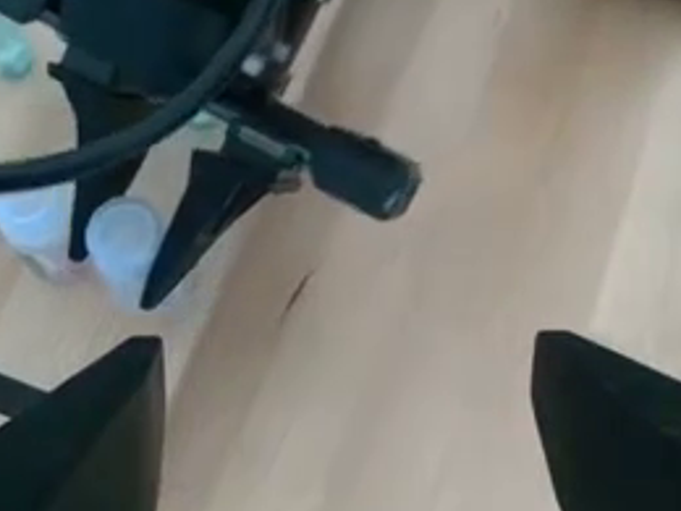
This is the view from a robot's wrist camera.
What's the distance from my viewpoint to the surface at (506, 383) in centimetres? 43.3
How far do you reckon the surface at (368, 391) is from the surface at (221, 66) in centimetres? 22.3
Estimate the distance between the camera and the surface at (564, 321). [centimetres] 44.7
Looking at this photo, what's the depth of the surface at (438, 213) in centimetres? 47.0
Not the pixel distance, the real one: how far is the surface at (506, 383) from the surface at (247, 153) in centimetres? 20.2
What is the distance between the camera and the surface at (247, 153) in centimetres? 30.4
